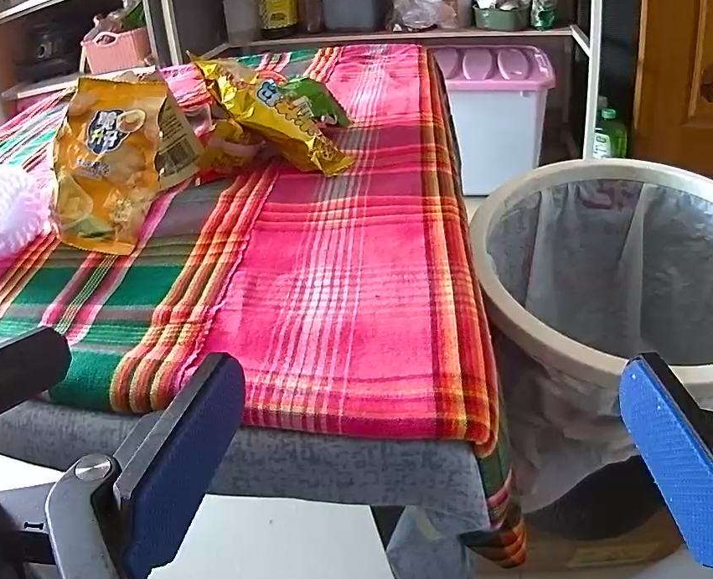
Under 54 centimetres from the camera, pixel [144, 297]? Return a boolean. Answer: true
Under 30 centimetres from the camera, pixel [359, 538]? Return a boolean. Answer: false
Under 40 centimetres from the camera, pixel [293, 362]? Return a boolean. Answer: true
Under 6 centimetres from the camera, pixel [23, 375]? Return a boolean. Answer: false
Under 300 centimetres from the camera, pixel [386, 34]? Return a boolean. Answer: true
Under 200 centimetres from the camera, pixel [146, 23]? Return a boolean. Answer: true
